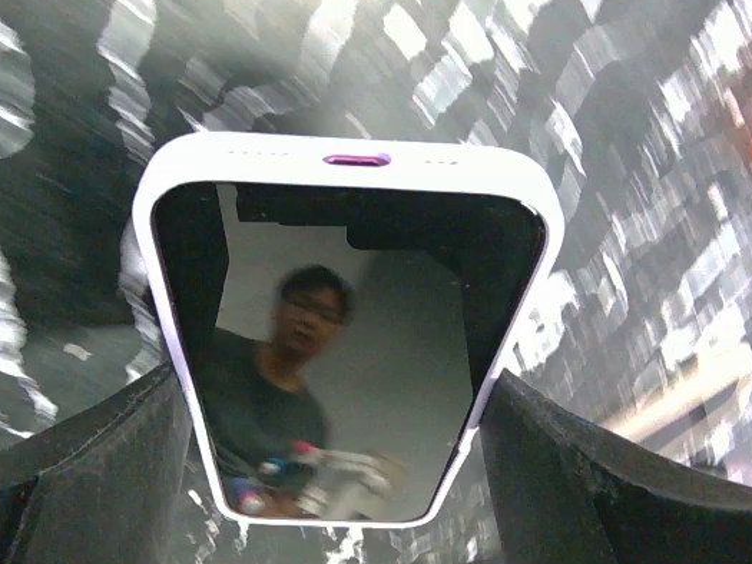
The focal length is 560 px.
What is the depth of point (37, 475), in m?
0.073
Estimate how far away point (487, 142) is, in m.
0.174
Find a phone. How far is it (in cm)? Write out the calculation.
Location: (341, 284)
Edge pixels: (160, 323), (512, 342)
Size in the image = sqrt((512 - 160)**2 + (342 - 323)**2) = 353 px
Physical size ~ 7.3 cm
Distance from the camera = focal length * physical size / size in the image = 560 * 7.3 / 353 = 11.6 cm
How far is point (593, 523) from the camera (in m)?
0.080
